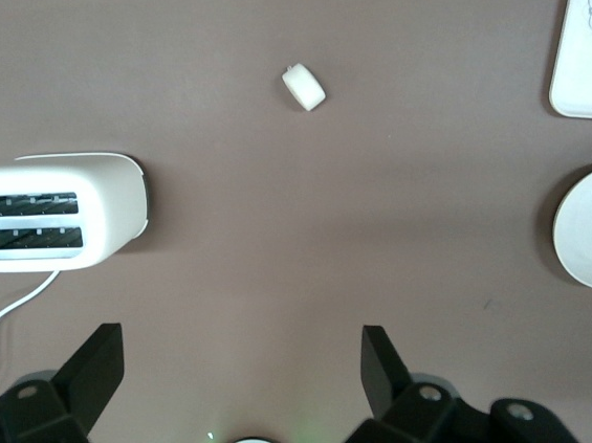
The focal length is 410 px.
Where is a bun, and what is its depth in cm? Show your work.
Location: (304, 86)
Edge pixels: (288, 67), (318, 105)
Apparent span = sqrt((318 - 288)**2 + (105 - 67)**2) = 48 px
Actual span ~ 6.7 cm
Depth = focal length * actual span / apparent span = 410 * 6.7 / 48 = 57.2 cm
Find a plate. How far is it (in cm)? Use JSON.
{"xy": [582, 229], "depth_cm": 60.9}
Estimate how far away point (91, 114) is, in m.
0.609
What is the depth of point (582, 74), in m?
0.570
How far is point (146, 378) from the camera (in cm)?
68.9
